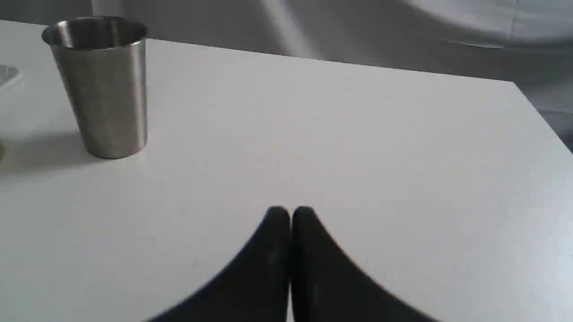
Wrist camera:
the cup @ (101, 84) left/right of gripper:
left
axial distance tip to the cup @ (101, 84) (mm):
239
